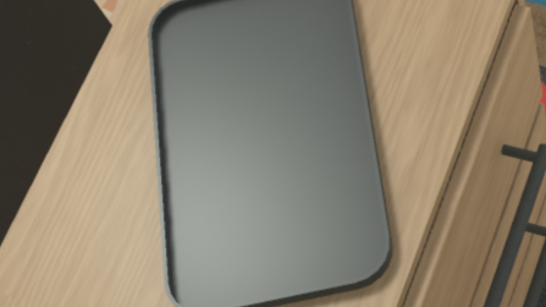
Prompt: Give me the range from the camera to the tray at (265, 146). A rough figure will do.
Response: 32in

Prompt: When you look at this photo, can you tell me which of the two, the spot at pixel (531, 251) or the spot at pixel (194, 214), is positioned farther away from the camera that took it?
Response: the spot at pixel (531, 251)

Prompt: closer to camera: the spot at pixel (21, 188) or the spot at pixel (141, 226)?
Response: the spot at pixel (141, 226)

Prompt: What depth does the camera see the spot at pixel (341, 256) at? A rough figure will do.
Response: 30in

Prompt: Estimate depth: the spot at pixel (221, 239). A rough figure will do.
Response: 32in

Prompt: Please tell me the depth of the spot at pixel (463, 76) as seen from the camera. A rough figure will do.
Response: 32in

